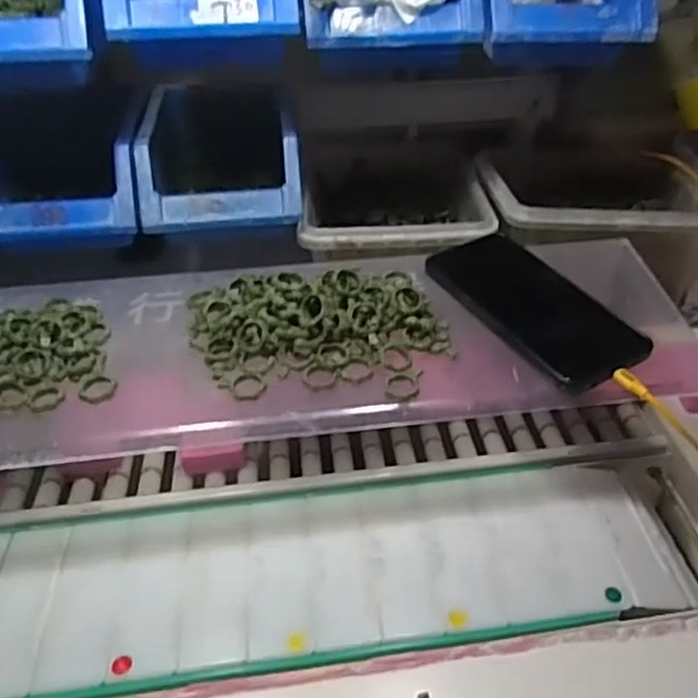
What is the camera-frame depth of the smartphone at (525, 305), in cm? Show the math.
Edges: (439, 252), (612, 376)
Actual size parallel to the image plane ≈ 15.1 cm
Apparent size = √((612 − 439)² + (376 − 252)²) = 213 px
Focal length ≈ 690 px
Distance from the camera = focal length × actual size / apparent size = 690 × 15.1 / 213 = 48.9 cm
